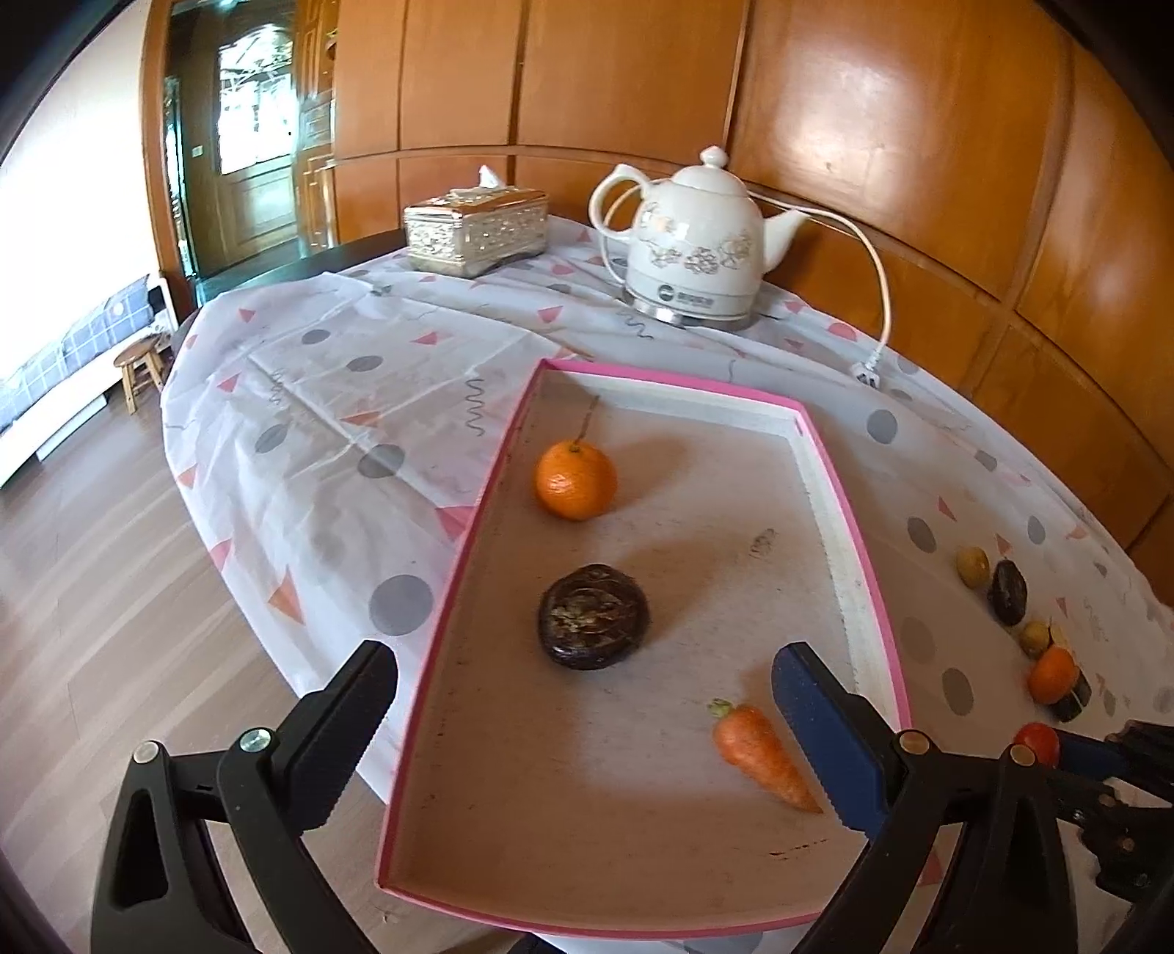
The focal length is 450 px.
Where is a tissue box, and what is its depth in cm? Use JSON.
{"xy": [462, 233], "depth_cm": 45.1}
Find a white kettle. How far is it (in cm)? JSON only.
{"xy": [698, 240], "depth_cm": 37.0}
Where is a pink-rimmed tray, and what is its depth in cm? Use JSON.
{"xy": [556, 800], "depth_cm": 13.9}
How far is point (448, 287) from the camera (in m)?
0.46
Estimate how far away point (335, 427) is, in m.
0.27
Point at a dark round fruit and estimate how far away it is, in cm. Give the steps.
Pixel: (593, 617)
Edge pixels: (542, 647), (640, 590)
Size in the image = √((640 - 542)² + (647 - 590)²) = 113 px
True size ≈ 4.5 cm
Depth = focal length × true size / size in the image = 450 × 4.5 / 113 = 17.9 cm
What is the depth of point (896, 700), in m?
0.14
